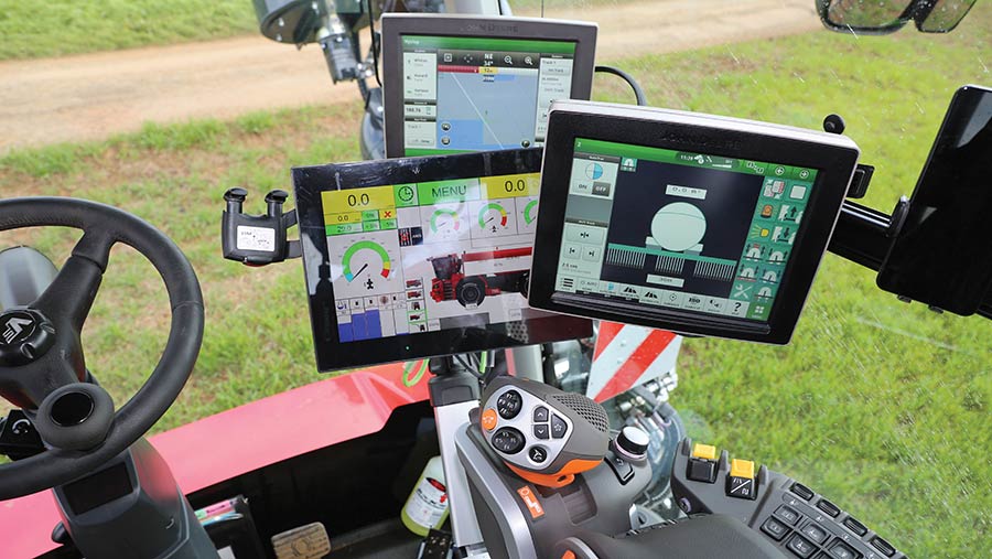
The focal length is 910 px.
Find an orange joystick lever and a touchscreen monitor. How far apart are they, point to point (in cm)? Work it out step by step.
Orange joystick lever: pixel (543, 430), depth ≈ 81.3 cm
Touchscreen monitor: pixel (688, 221), depth ≈ 78.9 cm
Offset in the image plane ≈ 22.3 cm
Depth offset = 81.3 - 78.9 = 2.4 cm
Total distance = √(offset in the image plane² + depth offset²) = √(22.3² + 2.4²) = 22.4 cm
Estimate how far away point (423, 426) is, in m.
1.206
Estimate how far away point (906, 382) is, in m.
0.903
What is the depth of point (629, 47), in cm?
109.9
